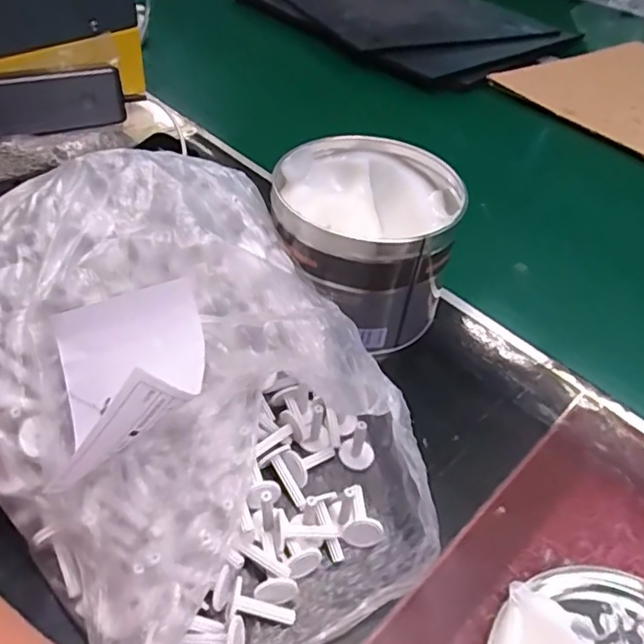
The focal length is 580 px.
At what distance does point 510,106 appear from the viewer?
733 mm

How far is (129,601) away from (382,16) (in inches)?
34.42

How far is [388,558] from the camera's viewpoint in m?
0.309

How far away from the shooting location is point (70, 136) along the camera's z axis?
47.6 cm

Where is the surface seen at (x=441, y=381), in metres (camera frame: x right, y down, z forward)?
(0.081, 0.039, 0.408)

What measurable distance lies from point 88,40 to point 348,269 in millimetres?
378

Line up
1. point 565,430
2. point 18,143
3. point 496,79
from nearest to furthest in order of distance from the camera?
1. point 565,430
2. point 18,143
3. point 496,79

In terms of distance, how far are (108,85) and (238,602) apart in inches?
16.32

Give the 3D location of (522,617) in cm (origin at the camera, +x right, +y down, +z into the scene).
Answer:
(9.0, 13.3, 28.4)

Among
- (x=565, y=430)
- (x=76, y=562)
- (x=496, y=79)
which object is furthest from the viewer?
(x=496, y=79)

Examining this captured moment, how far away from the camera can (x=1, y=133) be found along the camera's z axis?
0.462 m

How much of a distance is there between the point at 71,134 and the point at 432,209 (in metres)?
0.315

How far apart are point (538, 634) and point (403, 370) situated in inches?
6.96

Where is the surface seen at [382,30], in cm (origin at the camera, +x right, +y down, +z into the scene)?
(8.5, -41.1, 78.5)

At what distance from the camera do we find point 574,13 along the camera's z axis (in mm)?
1174

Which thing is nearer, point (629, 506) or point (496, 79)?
point (629, 506)

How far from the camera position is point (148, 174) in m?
0.331

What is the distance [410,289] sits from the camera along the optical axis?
0.373 meters

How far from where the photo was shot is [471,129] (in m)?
0.762

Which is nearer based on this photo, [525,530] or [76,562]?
[76,562]

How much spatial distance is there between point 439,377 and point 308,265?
124 mm

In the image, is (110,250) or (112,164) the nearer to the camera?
(110,250)

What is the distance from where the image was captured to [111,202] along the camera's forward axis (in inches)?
12.46
